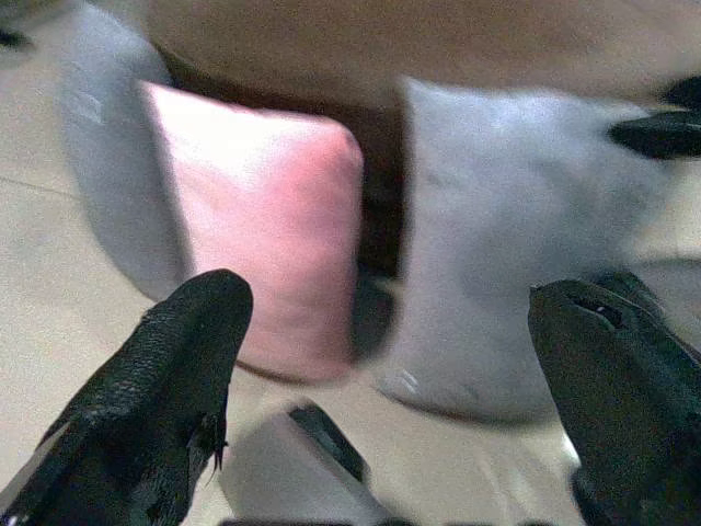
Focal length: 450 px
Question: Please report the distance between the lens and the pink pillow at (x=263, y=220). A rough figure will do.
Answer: That's 472 mm.

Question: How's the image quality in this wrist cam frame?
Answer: blurry and grainy

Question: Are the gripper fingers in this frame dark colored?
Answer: Yes, both gripper fingers are black or very dark.

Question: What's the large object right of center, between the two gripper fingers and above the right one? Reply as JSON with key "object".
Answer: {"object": "grey pillow"}

